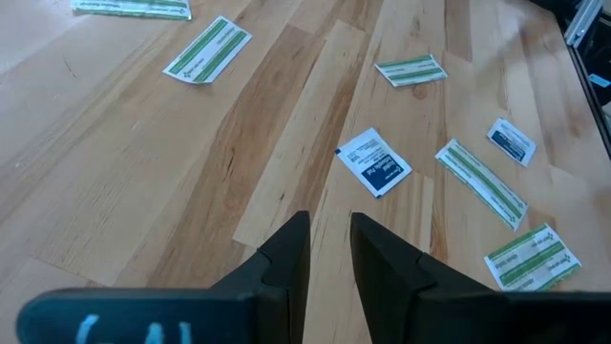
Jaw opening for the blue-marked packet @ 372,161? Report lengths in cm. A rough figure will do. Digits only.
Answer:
5
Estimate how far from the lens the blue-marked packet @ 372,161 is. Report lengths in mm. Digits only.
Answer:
252
